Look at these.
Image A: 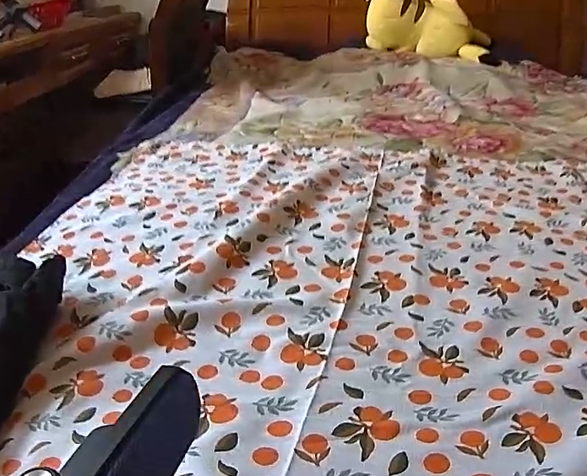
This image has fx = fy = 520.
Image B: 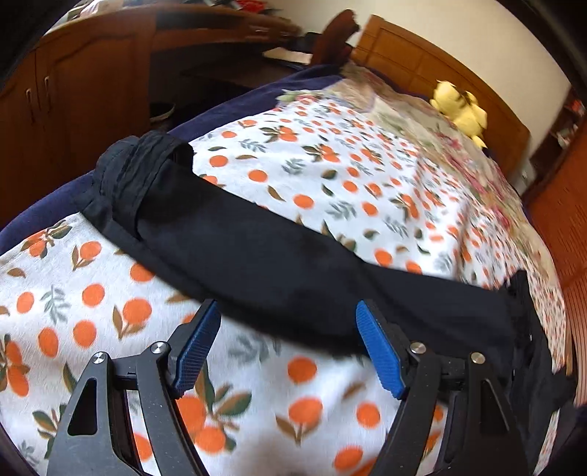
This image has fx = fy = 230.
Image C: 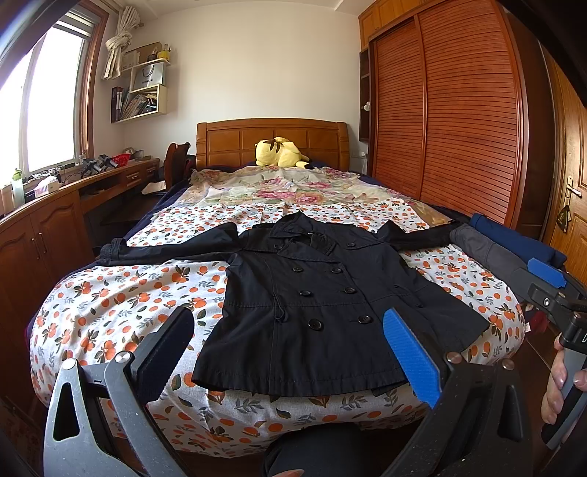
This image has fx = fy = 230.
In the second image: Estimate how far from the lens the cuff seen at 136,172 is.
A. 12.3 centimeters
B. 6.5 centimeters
A.
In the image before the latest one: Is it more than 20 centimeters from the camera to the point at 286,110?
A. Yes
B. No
A.
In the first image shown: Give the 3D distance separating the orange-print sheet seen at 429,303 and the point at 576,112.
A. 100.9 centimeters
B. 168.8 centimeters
A.
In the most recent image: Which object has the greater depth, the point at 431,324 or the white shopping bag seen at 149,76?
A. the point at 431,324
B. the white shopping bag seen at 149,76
B.
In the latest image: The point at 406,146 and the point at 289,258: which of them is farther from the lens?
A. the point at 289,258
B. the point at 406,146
B.
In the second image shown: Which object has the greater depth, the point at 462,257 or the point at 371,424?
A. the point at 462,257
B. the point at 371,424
A.
